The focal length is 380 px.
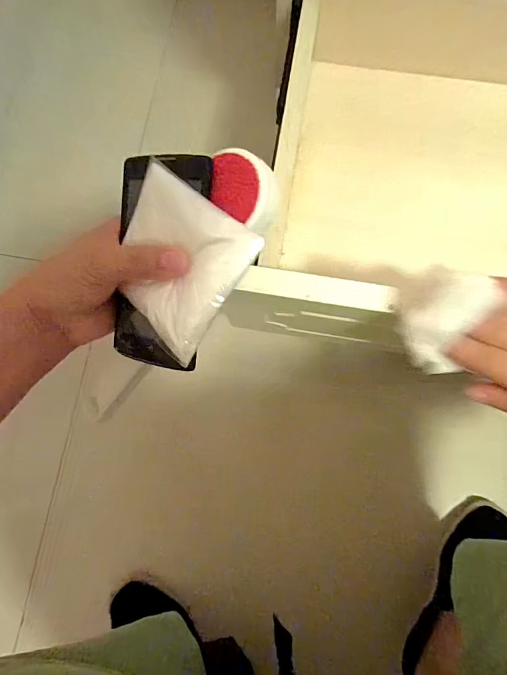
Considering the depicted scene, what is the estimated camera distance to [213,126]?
2.028 ft

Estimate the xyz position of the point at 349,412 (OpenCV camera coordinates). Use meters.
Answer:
(0.155, 0.121, 0.607)

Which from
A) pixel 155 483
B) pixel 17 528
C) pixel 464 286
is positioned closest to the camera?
pixel 464 286

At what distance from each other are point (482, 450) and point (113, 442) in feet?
1.76

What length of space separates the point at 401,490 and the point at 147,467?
1.266 feet

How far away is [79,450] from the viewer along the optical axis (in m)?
0.54

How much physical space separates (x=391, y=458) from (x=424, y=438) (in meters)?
0.06

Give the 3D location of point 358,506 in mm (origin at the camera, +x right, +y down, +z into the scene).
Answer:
(160, 257, 571)

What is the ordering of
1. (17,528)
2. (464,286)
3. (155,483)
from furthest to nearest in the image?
(155,483), (17,528), (464,286)

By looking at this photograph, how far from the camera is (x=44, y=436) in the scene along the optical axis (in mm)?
502

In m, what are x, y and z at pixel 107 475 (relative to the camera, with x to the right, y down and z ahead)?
(-0.217, 0.206, 0.561)

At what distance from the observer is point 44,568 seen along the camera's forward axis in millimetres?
500

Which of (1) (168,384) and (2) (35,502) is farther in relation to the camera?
(1) (168,384)

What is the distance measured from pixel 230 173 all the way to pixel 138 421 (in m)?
0.46

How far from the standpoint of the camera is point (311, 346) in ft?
2.05

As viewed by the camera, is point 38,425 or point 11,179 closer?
point 38,425

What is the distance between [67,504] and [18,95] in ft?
2.08

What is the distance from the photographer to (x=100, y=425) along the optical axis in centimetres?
55.9

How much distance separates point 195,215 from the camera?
212 millimetres

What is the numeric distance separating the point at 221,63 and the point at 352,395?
1.872 feet

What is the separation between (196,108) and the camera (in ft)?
1.97

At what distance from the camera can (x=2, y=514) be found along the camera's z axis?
0.47m
